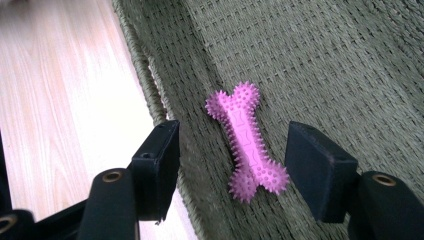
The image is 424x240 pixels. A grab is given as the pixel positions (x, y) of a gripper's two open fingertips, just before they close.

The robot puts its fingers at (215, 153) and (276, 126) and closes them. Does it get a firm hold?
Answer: Yes

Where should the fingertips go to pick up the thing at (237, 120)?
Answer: [[221, 149], [270, 134]]

